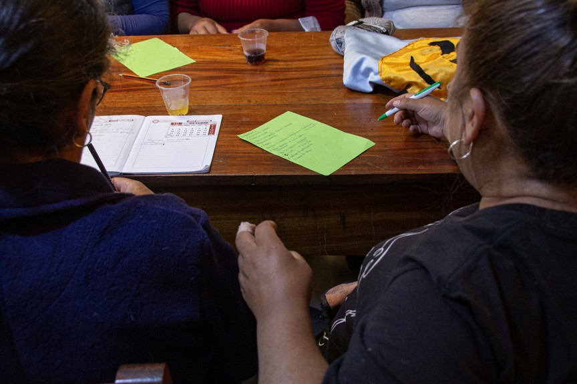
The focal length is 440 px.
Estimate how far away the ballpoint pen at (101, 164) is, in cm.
91.8
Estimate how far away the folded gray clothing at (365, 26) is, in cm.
158.8
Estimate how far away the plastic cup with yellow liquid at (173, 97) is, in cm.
127.1
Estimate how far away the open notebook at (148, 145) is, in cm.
117.5
